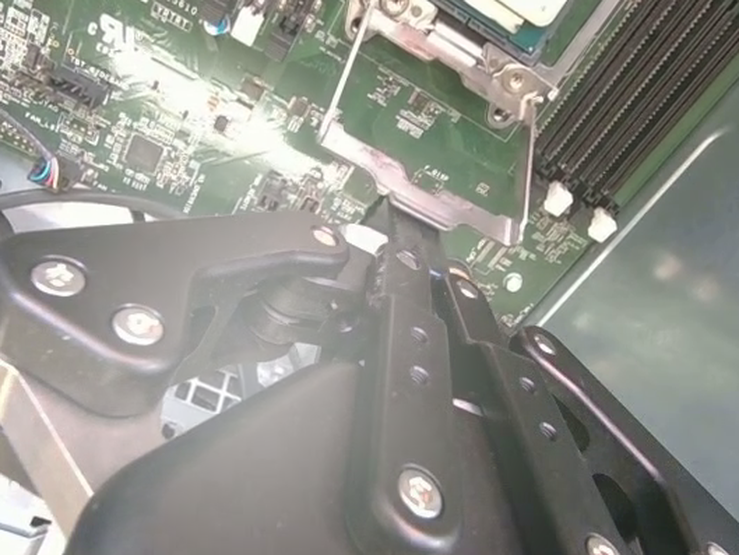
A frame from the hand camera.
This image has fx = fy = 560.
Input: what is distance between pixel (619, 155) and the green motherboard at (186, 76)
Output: approx 6.0 in
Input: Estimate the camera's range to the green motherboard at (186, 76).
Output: 7.0 in.
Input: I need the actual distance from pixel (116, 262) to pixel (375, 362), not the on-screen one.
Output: About 1.6 in apart.
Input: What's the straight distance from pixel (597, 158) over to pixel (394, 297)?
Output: Around 5.0 in, point to point.
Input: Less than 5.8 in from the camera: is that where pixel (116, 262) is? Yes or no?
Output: Yes.
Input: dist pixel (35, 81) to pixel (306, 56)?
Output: 3.5 in or so.
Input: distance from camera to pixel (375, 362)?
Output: 3.3 in from the camera.
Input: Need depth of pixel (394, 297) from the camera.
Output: Maybe 4.0 in.
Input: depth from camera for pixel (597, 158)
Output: Pixel (597, 158) sits about 7.6 in away.
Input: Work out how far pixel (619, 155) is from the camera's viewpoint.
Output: Close to 7.7 in.
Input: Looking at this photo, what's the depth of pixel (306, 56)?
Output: Approximately 6.9 in.
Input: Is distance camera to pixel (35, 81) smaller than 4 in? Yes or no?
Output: No.
